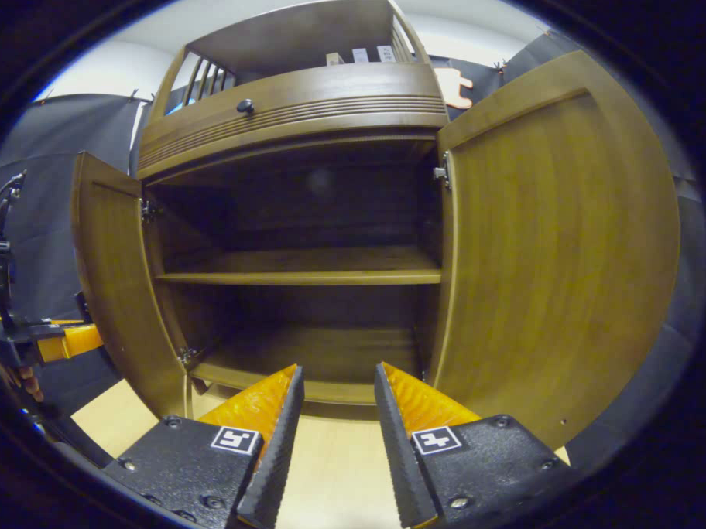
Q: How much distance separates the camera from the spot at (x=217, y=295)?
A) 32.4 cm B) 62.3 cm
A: B
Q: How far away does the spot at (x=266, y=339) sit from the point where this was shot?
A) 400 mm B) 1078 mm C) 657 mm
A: C
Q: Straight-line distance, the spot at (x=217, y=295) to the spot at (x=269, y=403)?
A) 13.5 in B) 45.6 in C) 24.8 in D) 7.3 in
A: C
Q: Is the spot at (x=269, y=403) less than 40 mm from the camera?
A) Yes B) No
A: B
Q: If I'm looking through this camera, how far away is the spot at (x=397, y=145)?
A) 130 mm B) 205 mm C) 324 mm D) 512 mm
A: C
